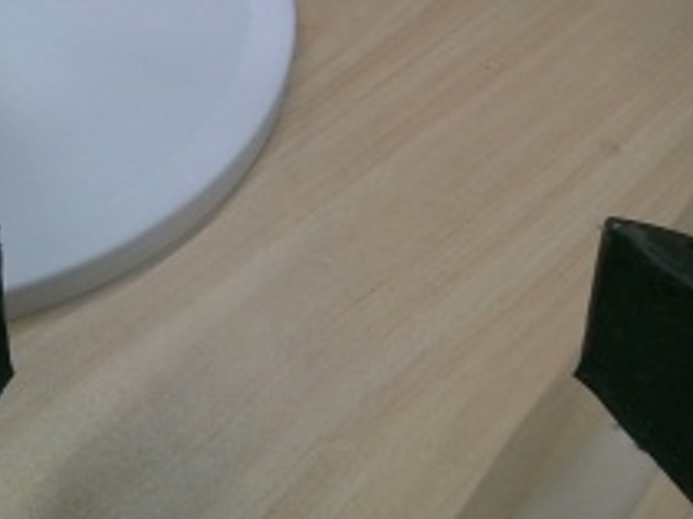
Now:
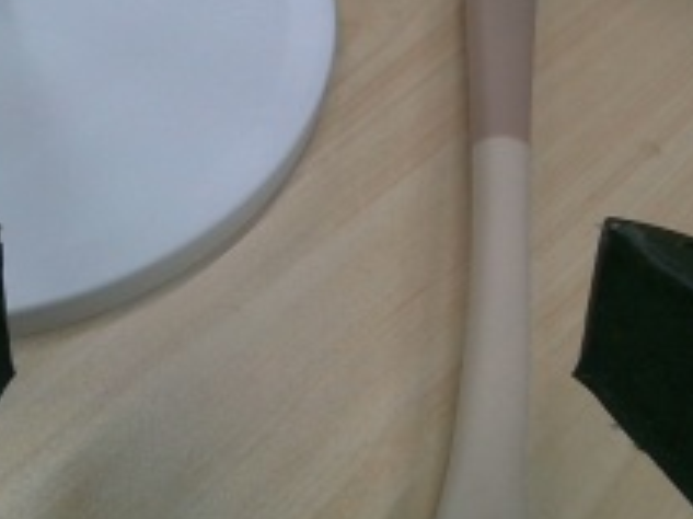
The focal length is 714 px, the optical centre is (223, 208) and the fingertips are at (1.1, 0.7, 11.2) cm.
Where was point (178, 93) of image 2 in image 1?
[137, 90]
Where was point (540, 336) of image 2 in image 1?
[501, 330]
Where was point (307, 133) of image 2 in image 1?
[265, 130]
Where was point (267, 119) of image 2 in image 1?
[224, 115]
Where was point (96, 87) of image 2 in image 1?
[55, 83]
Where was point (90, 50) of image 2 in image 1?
[49, 49]
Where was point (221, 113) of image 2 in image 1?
[179, 109]
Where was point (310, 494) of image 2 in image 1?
[263, 488]
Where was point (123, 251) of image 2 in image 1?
[79, 243]
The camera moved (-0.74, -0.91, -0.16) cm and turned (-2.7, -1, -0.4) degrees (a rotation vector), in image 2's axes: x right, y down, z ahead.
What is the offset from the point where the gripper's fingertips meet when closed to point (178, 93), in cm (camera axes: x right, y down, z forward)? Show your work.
Same point in image 1: (137, 90)
Lens distortion: small
With the camera's turn undone = (137, 90) rotated by (2.7, 1, 0.4) degrees = (150, 55)
Parallax in y = 55 - 93 = -38 px
Pixels from centre = 55 - 208 = -153 px
Depth = (focal length * move down - pixels from centre * move ahead) / parallax = (714 * (-0.91) - (-153) * (-0.16)) / (-38) = (-649.74 - 24.48) / (-38) = -674.22 / (-38) = 17.7 cm
Right of the camera = (x - centre x) * depth / focal length = (178 - 223) * 17.7 / 714 = -1.1 cm
Down from the camera = (y - centre y) * depth / focal length = (93 - 208) * 17.7 / 714 = -2.9 cm
From the fingertips = (right, down, depth) - fingertips = (-1.1, -2.9, 17.7) - (1.1, 0.7, 11.2) = (-2.2, -3.6, 6.5) cm
Is that point where the fingertips would close? no
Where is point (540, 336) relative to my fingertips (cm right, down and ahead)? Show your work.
Same point in image 1: (501, 330)
Lens distortion: small
With the camera's turn undone = (501, 330) rotated by (2.7, 1, 0.4) degrees = (513, 298)
Parallax in y = 298 - 336 = -38 px
Pixels from centre = 298 - 208 = 90 px
Depth = (focal length * move down - pixels from centre * move ahead) / parallax = (714 * (-0.91) - 90 * (-0.16)) / (-38) = (-649.74 - (-14.4)) / (-38) = -635.34 / (-38) = 16.7 cm
Right of the camera = (x - centre x) * depth / focal length = (540 - 223) * 16.7 / 714 = 7.4 cm
Down from the camera = (y - centre y) * depth / focal length = (336 - 208) * 16.7 / 714 = 3.0 cm
From the fingertips = (right, down, depth) - fingertips = (7.4, 3.0, 16.7) - (1.1, 0.7, 11.2) = (6.3, 2.3, 5.5) cm
Is that point where the fingertips would close? no
